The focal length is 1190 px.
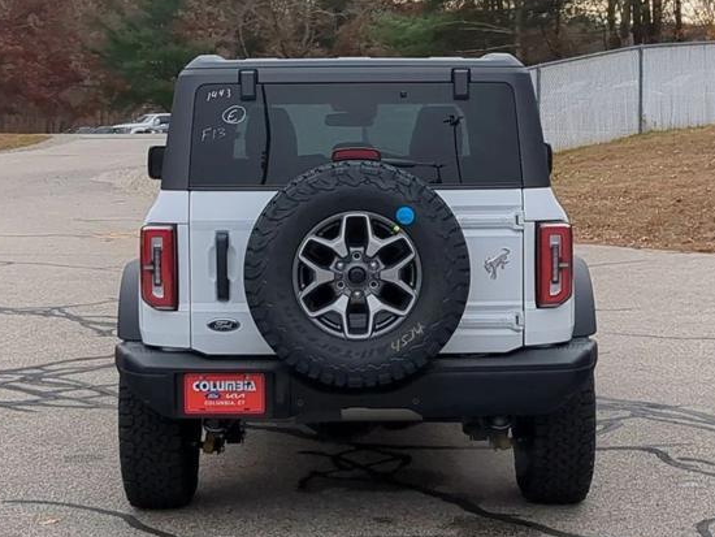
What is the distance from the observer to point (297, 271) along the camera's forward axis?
14.0 feet

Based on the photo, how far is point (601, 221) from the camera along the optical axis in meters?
16.8

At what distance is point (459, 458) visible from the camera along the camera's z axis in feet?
19.0

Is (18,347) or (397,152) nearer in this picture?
(397,152)

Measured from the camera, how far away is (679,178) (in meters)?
19.0

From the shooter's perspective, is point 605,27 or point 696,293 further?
point 605,27

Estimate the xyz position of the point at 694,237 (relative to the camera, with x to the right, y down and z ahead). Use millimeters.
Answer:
(4313, -399, 15207)

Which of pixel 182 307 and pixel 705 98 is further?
pixel 705 98

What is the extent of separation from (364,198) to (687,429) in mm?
2809

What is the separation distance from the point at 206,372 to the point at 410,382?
2.51 ft

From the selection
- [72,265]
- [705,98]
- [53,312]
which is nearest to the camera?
[53,312]

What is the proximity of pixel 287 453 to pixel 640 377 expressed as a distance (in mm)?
2668

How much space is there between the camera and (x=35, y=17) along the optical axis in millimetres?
59341

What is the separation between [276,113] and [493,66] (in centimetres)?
89

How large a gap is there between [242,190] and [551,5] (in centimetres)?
3774

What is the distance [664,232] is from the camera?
51.6 ft

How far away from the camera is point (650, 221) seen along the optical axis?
16252 millimetres

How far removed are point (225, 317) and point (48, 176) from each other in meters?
23.9

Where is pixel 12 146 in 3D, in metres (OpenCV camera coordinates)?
(-10.95, -3.88, 37.77)

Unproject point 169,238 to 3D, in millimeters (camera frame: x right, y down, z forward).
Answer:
(-711, -113, 4505)

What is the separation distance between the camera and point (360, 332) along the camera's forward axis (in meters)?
4.28

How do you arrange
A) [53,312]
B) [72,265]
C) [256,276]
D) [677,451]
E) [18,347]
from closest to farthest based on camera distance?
[256,276], [677,451], [18,347], [53,312], [72,265]

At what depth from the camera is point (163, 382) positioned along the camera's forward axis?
4474mm
